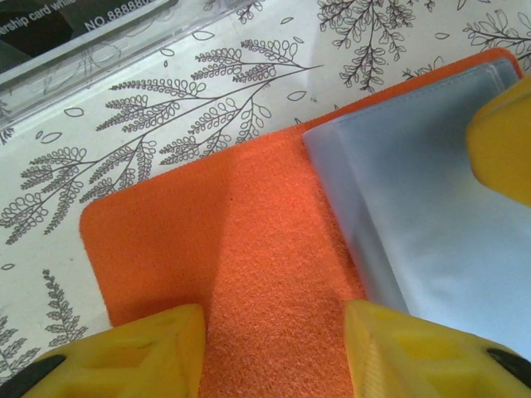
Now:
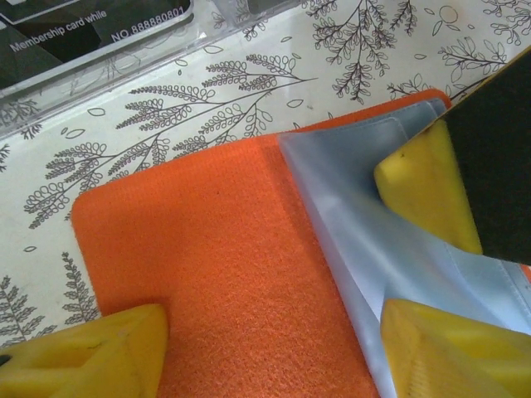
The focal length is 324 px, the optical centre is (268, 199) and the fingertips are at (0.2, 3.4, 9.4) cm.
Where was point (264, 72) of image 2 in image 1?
[261, 60]
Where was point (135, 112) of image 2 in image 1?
[117, 111]
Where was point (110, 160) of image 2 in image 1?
[91, 166]
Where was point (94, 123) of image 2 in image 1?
[72, 125]
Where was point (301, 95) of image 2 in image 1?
[304, 86]
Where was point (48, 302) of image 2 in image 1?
[30, 323]
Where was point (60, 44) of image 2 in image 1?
[26, 36]
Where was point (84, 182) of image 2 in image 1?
[63, 192]
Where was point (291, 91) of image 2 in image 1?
[292, 82]
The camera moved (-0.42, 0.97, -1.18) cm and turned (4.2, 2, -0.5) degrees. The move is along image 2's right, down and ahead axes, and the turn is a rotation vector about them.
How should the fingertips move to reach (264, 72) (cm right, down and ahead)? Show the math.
In image 1: (261, 60)
Lens distortion: small
With the camera's turn undone = (261, 60) rotated by (-4.2, -2, 0.5) degrees = (251, 87)
Disparity in y = 87 − 72 = 15 px
Pixels from centre = 87 − 199 = -112 px
Depth = (focal length × move down − pixels from centre × move ahead) ÷ disparity = (324 × 0.97 − (-112) × (-1.18)) ÷ 15 = (314.28 − 132.16) ÷ 15 = 182.12 ÷ 15 = 12.1 cm
Right of the camera = (x − centre x) × depth ÷ focal length = (264 − 268) × 12.1 ÷ 324 = -0.1 cm
Down from the camera = (y − centre y) × depth ÷ focal length = (72 − 199) × 12.1 ÷ 324 = -4.7 cm
From the fingertips = (right, down, depth) − fingertips = (-0.1, -4.7, 12.1) − (0.2, 3.4, 9.4) = (-0.3, -8.1, 2.7) cm
Is that point where the fingertips would close? no
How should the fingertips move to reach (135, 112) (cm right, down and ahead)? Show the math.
In image 1: (117, 111)
Lens distortion: small
With the camera's turn undone = (117, 111) rotated by (-4.2, -2, 0.5) degrees = (106, 133)
Disparity in x = 106 − 135 = -29 px
Pixels from centre = 106 − 268 = -162 px
Depth = (focal length × move right − pixels from centre × move ahead) ÷ disparity = (324 × (-0.42) − (-162) × (-1.18)) ÷ (-29) = (-136.08 − 191.16) ÷ (-29) = -327.24 ÷ (-29) = 11.3 cm
Right of the camera = (x − centre x) × depth ÷ focal length = (135 − 268) × 11.3 ÷ 324 = -4.6 cm
Down from the camera = (y − centre y) × depth ÷ focal length = (112 − 199) × 11.3 ÷ 324 = -3.0 cm
From the fingertips = (right, down, depth) − fingertips = (-4.6, -3.0, 11.3) − (0.2, 3.4, 9.4) = (-4.8, -6.4, 1.9) cm
Is that point where the fingertips would close? no
